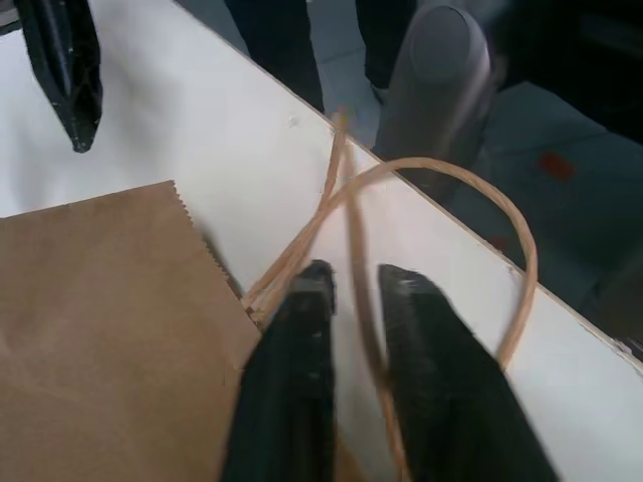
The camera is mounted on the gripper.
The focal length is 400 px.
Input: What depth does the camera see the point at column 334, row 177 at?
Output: 16.7 cm
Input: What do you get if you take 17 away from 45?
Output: Taking 17 away from 45 leaves 28.
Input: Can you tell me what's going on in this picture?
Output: A dark gripper is over a white tabletop with a thin tan cord and some brown material, while someone's dark-clothed legs show beyond the table's edge.
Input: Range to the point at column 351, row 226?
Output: 15.6 cm
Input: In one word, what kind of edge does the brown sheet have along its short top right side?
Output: Jagged
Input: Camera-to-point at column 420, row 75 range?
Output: 32.1 cm
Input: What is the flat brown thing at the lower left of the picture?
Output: A piece of brown paper
